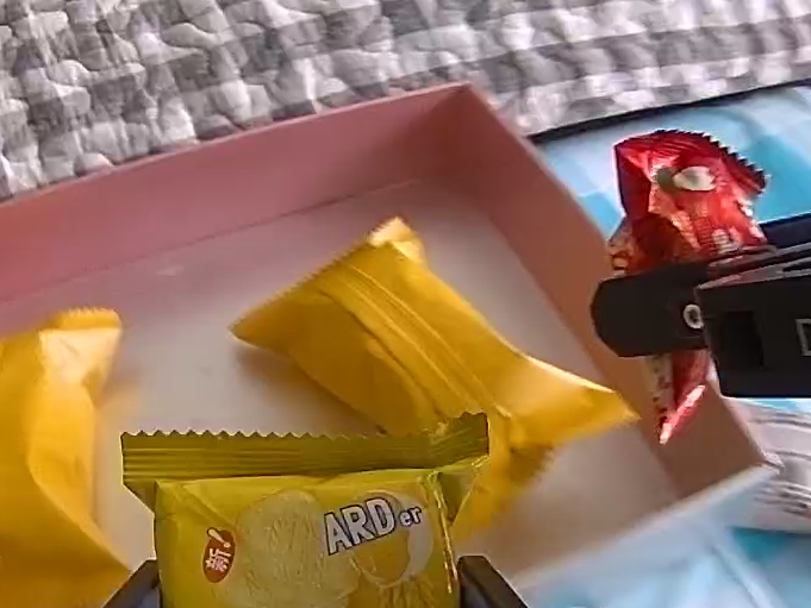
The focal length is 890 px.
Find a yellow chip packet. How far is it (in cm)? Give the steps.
Location: (375, 323)
Opposite edges: (318, 270), (542, 466)
Apparent size = sqrt((542 - 318)**2 + (466 - 270)**2) = 298 px
Actual size ~ 9.2 cm
Distance from the camera = focal length * actual size / apparent size = 890 * 9.2 / 298 = 27.5 cm
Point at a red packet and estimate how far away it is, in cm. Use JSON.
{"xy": [686, 194], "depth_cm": 17.9}
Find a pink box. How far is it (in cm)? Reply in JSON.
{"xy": [189, 237], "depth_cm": 34.4}
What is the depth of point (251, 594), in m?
0.130
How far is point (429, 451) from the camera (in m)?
0.145
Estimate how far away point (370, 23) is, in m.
0.356
